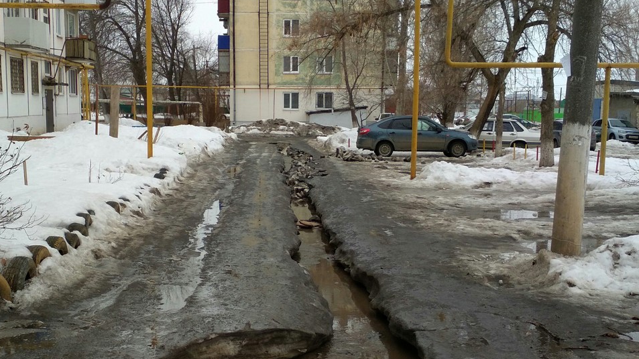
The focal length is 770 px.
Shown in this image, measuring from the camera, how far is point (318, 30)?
2955cm

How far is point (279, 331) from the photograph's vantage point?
6481mm

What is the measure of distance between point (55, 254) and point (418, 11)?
1282 cm

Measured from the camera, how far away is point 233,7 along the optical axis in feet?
191

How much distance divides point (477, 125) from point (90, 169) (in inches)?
815

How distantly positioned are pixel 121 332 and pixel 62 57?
29852mm

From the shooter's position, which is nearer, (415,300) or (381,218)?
(415,300)

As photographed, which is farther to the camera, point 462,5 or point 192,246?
point 462,5

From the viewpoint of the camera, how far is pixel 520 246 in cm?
1063

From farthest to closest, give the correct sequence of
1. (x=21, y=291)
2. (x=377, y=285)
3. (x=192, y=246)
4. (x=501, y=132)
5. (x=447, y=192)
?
(x=501, y=132)
(x=447, y=192)
(x=192, y=246)
(x=377, y=285)
(x=21, y=291)

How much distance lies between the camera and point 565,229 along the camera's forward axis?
8957 millimetres

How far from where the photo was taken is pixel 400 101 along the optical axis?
38.5 m

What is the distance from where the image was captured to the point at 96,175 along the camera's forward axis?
1522 centimetres

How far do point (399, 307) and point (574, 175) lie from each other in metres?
2.99

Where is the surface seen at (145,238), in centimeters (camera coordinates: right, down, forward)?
(-250, 85, 1095)

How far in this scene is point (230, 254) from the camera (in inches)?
384

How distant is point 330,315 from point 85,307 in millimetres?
2343

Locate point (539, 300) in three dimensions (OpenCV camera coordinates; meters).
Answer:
(2.17, 1.20, 7.69)

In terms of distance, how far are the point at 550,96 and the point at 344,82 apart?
3569 cm

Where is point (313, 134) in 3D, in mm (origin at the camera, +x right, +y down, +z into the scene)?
(-405, -2776, 48655)

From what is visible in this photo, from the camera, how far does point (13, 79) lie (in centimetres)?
3043

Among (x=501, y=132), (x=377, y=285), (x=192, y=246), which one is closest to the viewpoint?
(x=377, y=285)

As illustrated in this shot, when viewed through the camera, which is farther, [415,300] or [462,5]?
[462,5]
